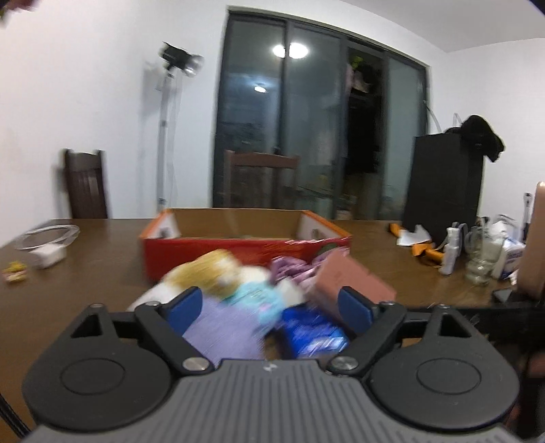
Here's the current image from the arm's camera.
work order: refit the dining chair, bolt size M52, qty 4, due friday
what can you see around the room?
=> a table, colourful packets, a red box-like thing, chairs, a stand, glass doors, bottles and a black gripper
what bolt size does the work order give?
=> M52
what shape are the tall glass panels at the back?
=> they're tall upright rectangles.
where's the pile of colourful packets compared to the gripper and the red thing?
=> the packets are between the black gripper and the red box-like thing, on the table.
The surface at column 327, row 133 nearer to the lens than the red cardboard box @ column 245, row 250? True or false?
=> False
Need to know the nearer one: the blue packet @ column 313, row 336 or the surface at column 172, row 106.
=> blue packet @ column 313, row 336
